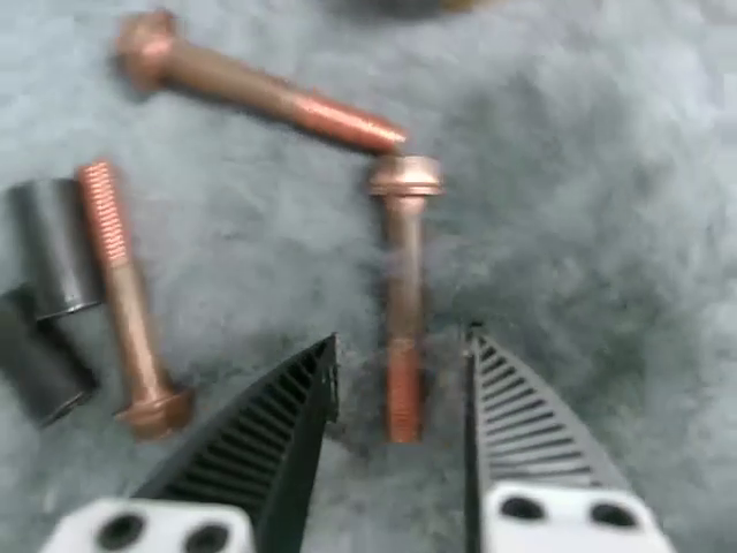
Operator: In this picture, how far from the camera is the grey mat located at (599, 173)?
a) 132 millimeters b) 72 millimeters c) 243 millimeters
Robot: a
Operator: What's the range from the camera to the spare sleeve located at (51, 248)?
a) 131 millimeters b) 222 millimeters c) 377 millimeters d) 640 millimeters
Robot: a
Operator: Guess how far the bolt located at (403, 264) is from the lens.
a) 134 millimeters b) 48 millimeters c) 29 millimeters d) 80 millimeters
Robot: a
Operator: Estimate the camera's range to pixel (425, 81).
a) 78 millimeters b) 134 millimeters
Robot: b
